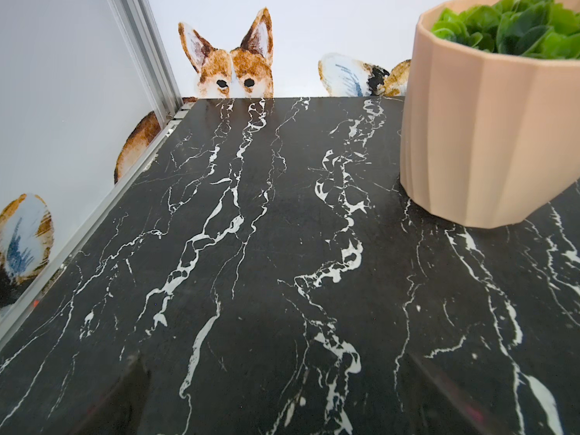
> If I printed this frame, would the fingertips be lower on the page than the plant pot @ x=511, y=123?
yes
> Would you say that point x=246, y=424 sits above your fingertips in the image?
no
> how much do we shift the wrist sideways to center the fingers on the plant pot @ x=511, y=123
right: 125 millimetres
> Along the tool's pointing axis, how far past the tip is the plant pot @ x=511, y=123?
83 millimetres
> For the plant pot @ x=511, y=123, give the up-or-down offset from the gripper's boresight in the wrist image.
up: 68 millimetres
